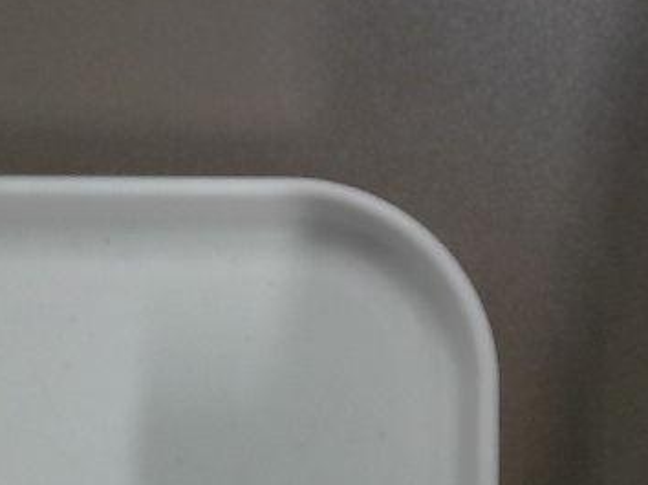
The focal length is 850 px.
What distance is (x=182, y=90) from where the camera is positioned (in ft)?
0.527

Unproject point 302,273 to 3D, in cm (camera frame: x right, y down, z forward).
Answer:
(-0.4, 0.6, 15.6)

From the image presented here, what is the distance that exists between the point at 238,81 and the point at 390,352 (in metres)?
0.057

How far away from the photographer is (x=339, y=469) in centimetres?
15.2

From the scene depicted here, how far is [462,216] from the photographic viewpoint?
151mm

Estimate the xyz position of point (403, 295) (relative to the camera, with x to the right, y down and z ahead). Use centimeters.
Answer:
(1.5, 1.0, 15.4)

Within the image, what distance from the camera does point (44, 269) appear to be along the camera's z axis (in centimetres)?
16.0

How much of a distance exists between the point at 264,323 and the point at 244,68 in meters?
0.047

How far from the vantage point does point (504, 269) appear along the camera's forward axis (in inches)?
5.88

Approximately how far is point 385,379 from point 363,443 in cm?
1.2

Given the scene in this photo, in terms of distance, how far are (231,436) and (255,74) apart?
0.217 ft

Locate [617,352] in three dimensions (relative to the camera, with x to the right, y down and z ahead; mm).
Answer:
(52, 19, 145)

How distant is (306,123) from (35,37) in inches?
2.11

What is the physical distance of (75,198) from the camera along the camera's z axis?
0.527 ft

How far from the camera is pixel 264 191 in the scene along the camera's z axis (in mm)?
156

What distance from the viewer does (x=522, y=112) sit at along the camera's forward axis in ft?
0.492

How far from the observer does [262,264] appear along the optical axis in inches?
6.18
